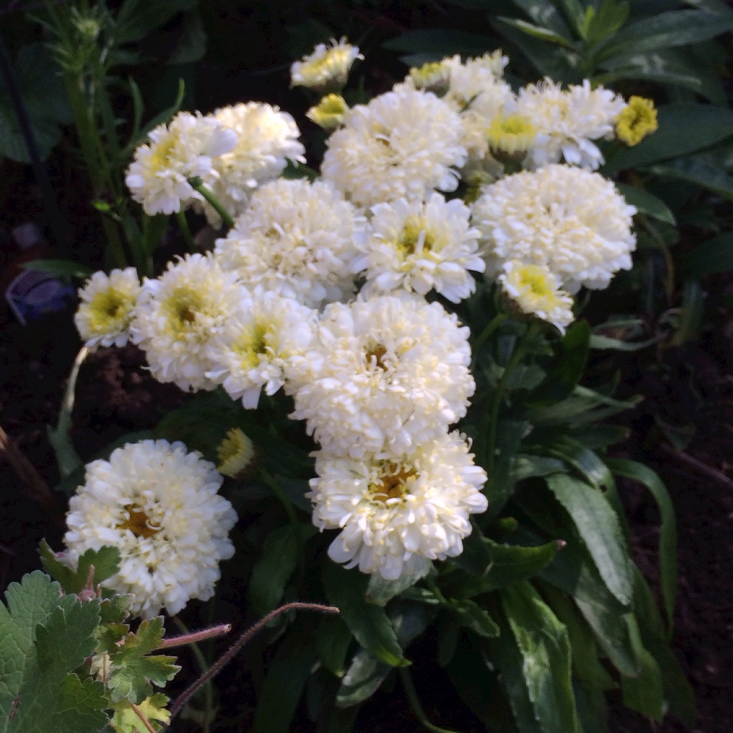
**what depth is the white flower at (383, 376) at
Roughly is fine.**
about 44 cm

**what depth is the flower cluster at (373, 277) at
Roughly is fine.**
about 49 cm

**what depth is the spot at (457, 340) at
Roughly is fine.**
about 46 cm

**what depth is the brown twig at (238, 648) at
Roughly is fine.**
about 43 cm

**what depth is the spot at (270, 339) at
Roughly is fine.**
about 45 cm

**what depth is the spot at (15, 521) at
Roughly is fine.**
about 66 cm

